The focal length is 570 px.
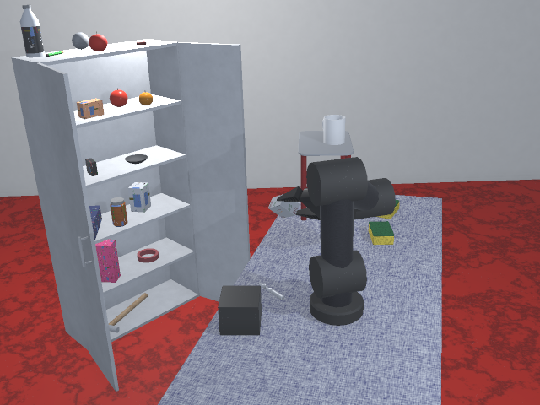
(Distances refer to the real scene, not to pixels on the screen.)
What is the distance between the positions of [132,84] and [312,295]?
5.099 ft

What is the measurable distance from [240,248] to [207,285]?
32.8 cm

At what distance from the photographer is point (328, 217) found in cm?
127.4

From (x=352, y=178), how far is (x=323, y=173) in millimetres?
65

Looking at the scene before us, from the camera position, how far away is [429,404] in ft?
3.597

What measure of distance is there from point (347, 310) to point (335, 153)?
1.953ft

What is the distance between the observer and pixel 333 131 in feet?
5.998

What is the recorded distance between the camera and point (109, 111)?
2.328 metres

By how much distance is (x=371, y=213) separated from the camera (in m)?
1.465

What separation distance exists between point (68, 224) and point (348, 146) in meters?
1.125

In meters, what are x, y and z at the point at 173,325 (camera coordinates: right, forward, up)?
(-0.453, 2.646, -0.575)

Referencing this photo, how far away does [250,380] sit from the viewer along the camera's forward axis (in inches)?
46.00

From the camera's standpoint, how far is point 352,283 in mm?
1313

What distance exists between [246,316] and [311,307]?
0.171m

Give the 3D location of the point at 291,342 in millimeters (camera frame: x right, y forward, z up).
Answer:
(49, 1283, -315)

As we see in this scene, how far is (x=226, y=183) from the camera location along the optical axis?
2.527 m

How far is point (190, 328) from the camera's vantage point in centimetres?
261.9

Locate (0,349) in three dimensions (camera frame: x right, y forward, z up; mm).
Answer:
(-1204, 2499, -658)

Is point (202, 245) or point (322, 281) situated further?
point (202, 245)

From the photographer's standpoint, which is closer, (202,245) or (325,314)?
(325,314)

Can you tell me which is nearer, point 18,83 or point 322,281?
point 322,281

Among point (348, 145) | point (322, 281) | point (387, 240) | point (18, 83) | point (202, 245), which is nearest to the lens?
point (322, 281)

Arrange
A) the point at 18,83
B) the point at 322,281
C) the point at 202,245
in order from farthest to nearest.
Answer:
the point at 202,245
the point at 18,83
the point at 322,281
